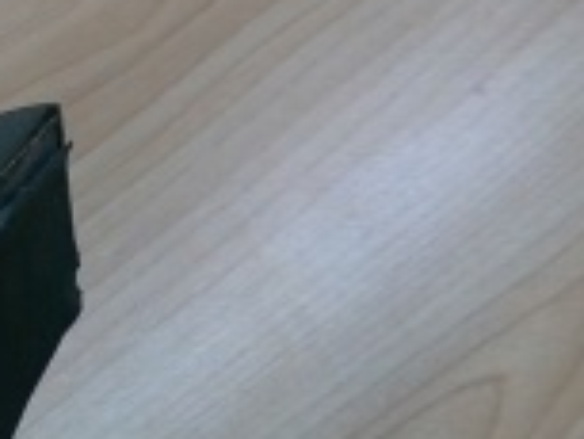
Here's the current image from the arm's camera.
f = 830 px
Depth estimate for the point at (x=582, y=89), please. (Unit: centimetres) Format: JSON

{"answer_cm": 20.5}

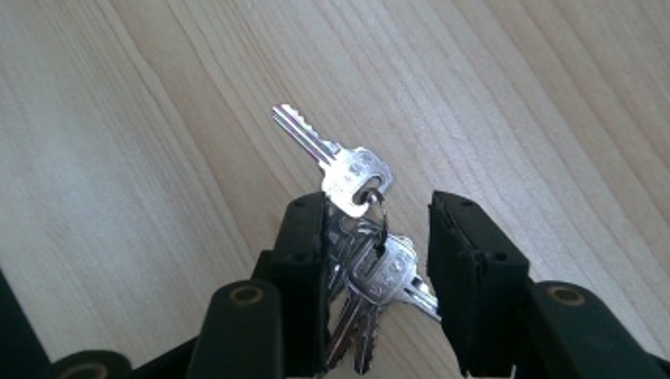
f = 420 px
Depth estimate for the point at (x=372, y=372), please. (Unit: centimetres) Format: JSON

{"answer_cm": 14.9}

